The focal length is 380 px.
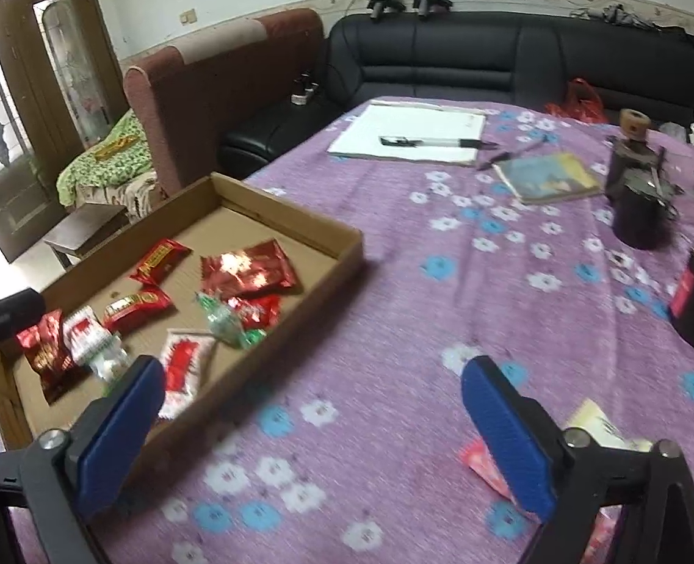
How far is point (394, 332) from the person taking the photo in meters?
0.25

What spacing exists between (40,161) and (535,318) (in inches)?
127.62

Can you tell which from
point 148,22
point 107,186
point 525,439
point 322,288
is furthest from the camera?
point 148,22

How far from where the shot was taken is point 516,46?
3.342 feet

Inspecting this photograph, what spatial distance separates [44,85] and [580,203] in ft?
10.77

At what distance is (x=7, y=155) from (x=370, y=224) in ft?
9.98

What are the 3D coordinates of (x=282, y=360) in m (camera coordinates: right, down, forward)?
(-0.043, 0.054, 0.249)

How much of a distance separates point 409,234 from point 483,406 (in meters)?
0.24

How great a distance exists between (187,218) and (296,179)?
0.14 metres

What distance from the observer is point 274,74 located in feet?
4.51

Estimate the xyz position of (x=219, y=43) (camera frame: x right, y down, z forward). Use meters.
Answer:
(-0.457, -0.873, 1.117)

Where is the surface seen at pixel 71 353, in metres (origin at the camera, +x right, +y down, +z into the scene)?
(-0.216, 0.062, 0.235)

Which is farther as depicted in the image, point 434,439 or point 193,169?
point 193,169

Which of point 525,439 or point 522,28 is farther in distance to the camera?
point 522,28

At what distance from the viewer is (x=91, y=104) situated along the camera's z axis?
7.600 feet

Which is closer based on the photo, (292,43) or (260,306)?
(260,306)

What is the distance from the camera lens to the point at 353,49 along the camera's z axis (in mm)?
1322

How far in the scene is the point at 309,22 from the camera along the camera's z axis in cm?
145.7

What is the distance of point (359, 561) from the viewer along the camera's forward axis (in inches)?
5.87

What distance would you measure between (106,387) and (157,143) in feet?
3.91

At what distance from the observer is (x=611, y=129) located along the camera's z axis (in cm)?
41.6

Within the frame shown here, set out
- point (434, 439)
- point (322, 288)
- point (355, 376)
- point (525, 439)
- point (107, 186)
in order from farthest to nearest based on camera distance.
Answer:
point (107, 186) → point (322, 288) → point (355, 376) → point (434, 439) → point (525, 439)

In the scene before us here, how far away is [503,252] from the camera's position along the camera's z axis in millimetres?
293
